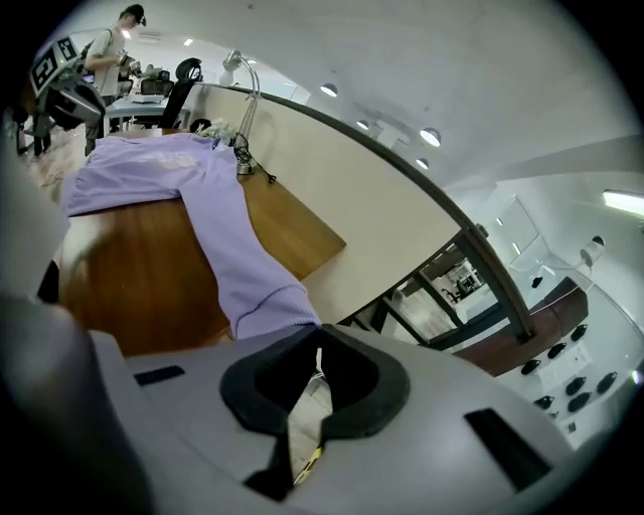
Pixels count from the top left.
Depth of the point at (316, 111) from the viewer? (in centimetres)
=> 39.4
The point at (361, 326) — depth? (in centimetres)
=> 65.6
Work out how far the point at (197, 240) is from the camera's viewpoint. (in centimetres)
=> 21.8
